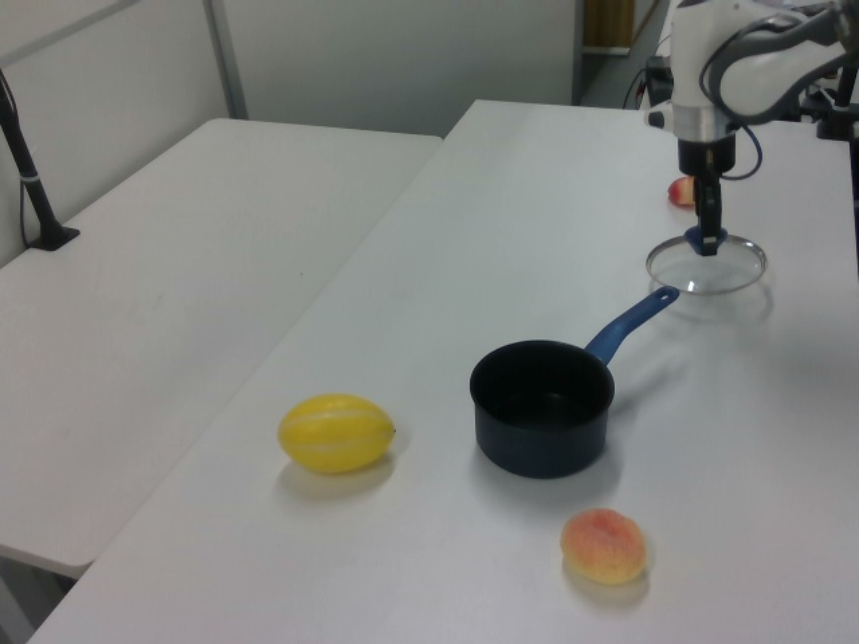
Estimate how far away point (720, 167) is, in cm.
111.1
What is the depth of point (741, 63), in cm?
92.7
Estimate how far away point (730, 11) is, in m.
1.00
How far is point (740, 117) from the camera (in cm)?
96.4
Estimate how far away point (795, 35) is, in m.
0.90
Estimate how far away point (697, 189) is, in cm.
115.1
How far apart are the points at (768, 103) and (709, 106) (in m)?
0.13
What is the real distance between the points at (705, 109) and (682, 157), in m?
0.09
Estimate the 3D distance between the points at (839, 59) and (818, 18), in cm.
5.1
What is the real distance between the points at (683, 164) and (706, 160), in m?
0.04
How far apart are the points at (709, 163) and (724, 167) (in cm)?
2.3
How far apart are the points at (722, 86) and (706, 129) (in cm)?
13.0
